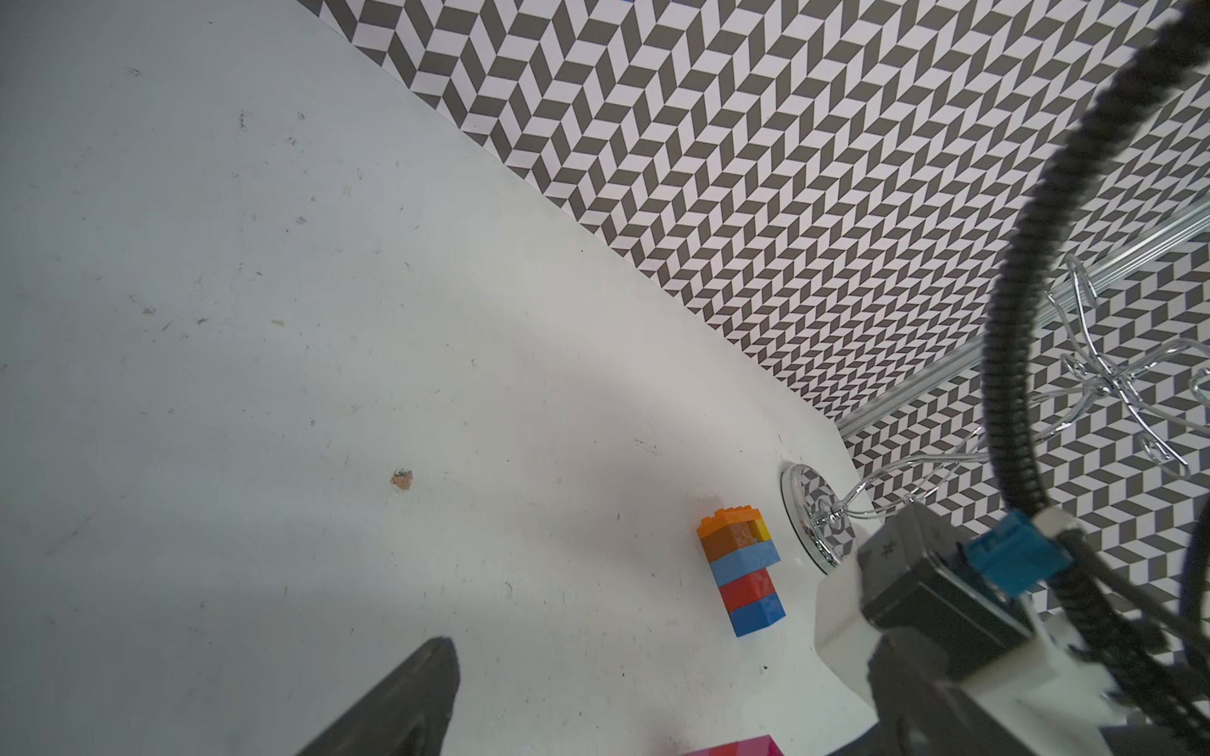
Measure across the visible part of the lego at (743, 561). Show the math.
Physical span ≈ 6.1 cm
Edges: (714, 574), (775, 549)
Apparent span = sqrt((775 - 714)^2 + (574 - 549)^2) = 66 px
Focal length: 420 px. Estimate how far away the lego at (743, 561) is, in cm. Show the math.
Distance from the camera = focal length * physical span / apparent span = 420 * 6.1 / 66 = 38.8 cm
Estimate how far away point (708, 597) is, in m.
0.340
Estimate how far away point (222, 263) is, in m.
0.211
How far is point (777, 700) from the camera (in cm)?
33.6
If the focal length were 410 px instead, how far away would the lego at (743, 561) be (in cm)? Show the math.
Distance from the camera = focal length * physical span / apparent span = 410 * 6.1 / 66 = 37.9 cm
